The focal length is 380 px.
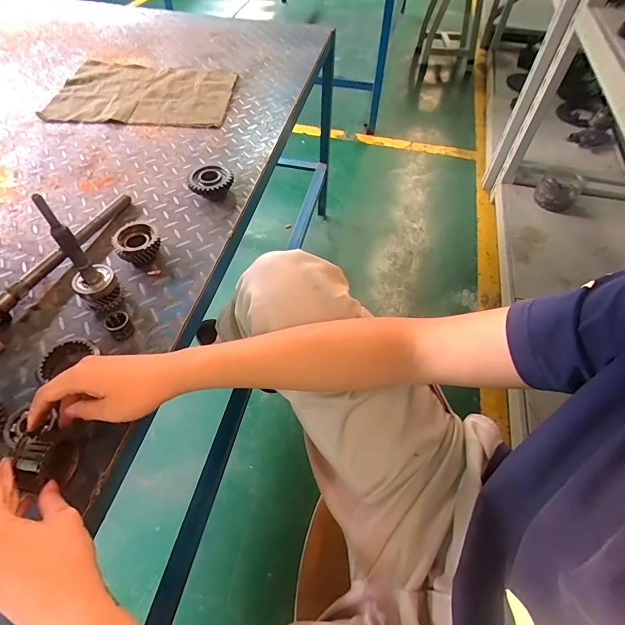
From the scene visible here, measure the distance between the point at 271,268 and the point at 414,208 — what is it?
1.284m

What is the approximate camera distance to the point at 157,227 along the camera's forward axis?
24.57 inches

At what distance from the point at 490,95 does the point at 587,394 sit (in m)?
2.065

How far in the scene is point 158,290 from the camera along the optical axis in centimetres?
55.0

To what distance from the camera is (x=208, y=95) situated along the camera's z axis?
2.851 ft

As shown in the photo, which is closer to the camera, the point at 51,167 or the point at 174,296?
the point at 174,296

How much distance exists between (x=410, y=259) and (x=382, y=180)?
46.7 centimetres

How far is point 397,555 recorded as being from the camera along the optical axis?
0.412 meters

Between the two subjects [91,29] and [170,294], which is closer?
[170,294]

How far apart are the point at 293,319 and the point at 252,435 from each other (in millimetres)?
738

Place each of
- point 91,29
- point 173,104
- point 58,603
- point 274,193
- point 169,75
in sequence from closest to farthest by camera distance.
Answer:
point 58,603, point 173,104, point 169,75, point 91,29, point 274,193

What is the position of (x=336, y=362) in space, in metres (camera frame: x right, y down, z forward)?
(0.025, 0.052, 0.399)

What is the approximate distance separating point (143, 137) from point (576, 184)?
4.884 feet

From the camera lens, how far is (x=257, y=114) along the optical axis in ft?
2.741

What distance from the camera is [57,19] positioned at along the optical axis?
3.571 ft

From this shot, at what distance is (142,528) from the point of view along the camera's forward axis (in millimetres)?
983

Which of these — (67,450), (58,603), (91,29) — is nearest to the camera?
(58,603)

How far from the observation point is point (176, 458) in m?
1.074

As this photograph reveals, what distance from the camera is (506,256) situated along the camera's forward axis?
1.348 m

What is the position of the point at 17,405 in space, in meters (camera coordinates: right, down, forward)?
(-0.341, 0.108, 0.440)

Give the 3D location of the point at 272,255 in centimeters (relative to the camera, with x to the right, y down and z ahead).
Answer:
(-5.1, -7.3, 48.9)

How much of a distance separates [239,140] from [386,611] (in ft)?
2.603

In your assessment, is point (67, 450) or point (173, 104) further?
point (173, 104)
